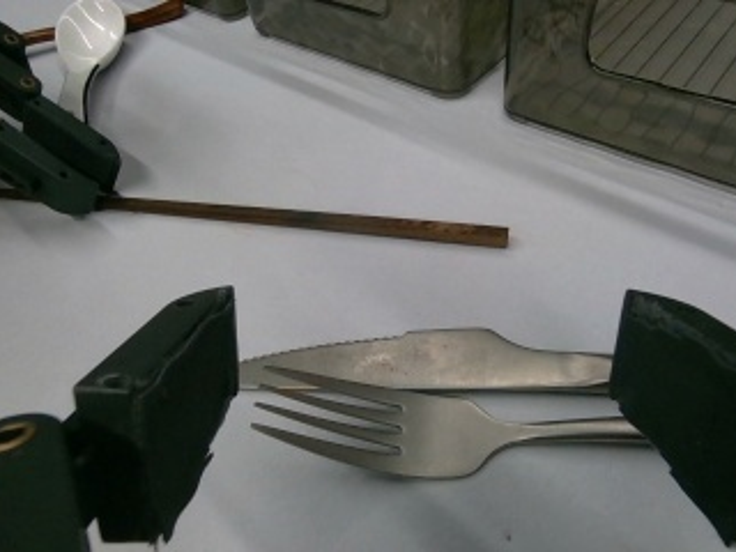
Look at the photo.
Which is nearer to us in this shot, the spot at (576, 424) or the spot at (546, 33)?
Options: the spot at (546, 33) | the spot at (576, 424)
the spot at (576, 424)
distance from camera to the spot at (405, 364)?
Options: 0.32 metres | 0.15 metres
0.15 metres
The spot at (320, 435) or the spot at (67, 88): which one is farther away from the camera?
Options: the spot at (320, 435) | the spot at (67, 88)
the spot at (67, 88)
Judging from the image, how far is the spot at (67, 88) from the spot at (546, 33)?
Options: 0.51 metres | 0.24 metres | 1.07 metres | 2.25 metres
0.24 metres
